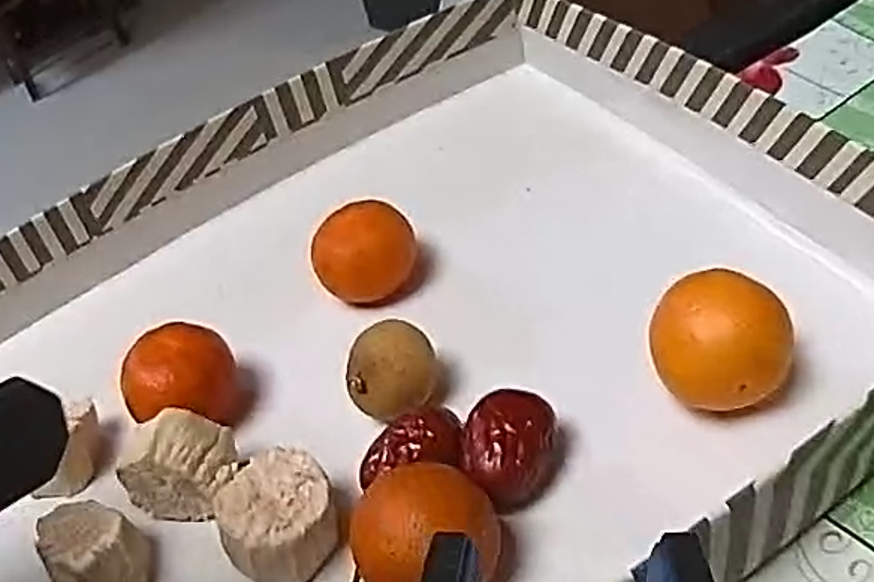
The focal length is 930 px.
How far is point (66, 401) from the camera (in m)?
0.262
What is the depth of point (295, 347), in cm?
26.3
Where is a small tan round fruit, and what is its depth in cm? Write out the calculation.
Position in the image: (394, 371)
Opposite edges: (347, 386), (433, 351)
Apparent size = √((433 − 347)² + (386 − 351)²) = 93 px
Real size ≈ 2.3 cm
Distance from the camera = focal length × real size / apparent size = 930 × 2.3 / 93 = 23.0 cm
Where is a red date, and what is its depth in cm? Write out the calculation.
Position in the image: (511, 431)
Opposite edges: (504, 509), (512, 390)
Apparent size = √((512 − 504)² + (509 − 390)²) = 119 px
Real size ≈ 2.8 cm
Distance from the camera = focal length × real size / apparent size = 930 × 2.8 / 119 = 21.9 cm
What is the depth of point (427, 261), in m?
0.281
